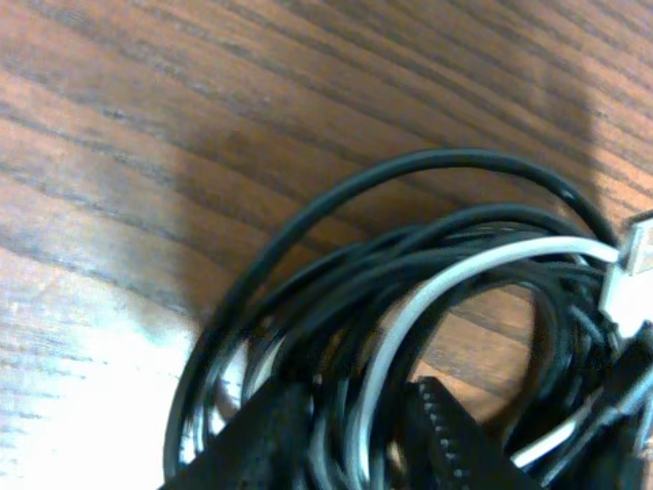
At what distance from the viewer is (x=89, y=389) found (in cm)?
10.9

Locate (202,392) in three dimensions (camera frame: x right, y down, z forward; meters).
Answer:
(-0.031, 0.037, 0.111)

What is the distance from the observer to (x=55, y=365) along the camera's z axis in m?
0.106

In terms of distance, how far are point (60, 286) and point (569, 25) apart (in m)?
0.145

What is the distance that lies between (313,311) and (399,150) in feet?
0.152

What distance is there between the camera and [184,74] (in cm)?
10.0

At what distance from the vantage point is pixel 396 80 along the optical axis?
0.109 m

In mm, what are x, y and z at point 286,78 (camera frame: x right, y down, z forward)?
(-9, -39, 104)

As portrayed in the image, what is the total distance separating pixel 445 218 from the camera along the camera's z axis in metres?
0.109

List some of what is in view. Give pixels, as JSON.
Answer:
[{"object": "cables", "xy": [461, 245]}]

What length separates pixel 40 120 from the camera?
3.79 inches

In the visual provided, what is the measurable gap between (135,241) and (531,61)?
0.111 meters

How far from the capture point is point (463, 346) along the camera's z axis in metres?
0.128

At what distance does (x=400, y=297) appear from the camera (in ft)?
0.335

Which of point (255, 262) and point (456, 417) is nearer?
point (456, 417)

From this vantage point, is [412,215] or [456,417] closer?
[456,417]

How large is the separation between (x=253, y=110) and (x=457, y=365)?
3.56 inches

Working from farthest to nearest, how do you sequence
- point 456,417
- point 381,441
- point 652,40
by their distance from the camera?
point 652,40 > point 381,441 > point 456,417
